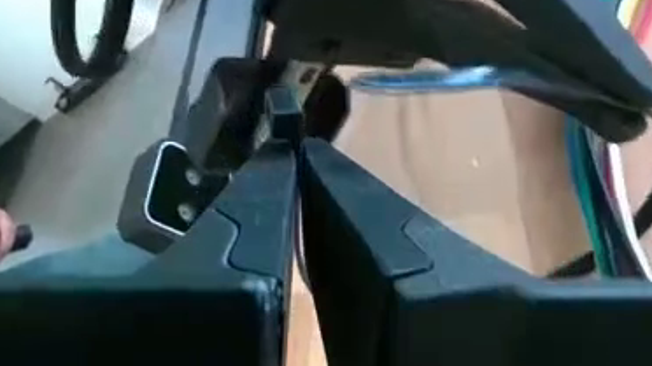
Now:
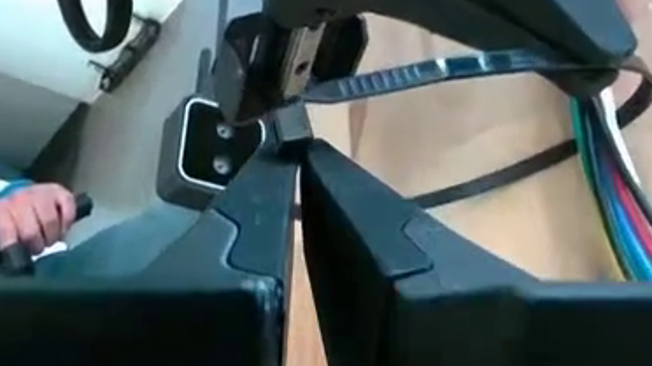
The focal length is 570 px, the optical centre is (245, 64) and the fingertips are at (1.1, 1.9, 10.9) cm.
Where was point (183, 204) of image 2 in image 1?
[143, 246]
